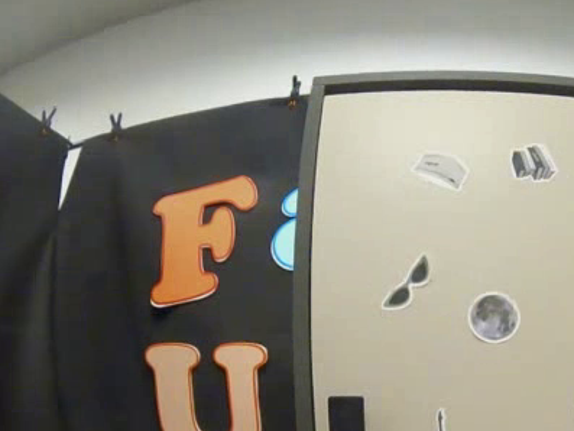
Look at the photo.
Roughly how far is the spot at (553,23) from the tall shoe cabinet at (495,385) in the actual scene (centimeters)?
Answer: The segment joining the spot at (553,23) and the tall shoe cabinet at (495,385) has a length of 139.4 centimeters.
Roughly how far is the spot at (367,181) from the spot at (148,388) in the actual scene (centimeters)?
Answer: The segment joining the spot at (367,181) and the spot at (148,388) has a length of 81.8 centimeters.
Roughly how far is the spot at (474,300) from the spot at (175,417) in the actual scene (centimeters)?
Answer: The segment joining the spot at (474,300) and the spot at (175,417) has a length of 81.6 centimeters.
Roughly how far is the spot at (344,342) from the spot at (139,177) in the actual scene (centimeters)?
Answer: The segment joining the spot at (344,342) and the spot at (139,177) has a length of 96.7 centimeters.
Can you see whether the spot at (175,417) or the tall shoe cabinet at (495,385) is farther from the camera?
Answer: In this photo, of the spot at (175,417) and the tall shoe cabinet at (495,385), the more distant one is the spot at (175,417).
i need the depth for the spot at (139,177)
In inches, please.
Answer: The z-distance from the camera to the spot at (139,177) is 47.8 inches.
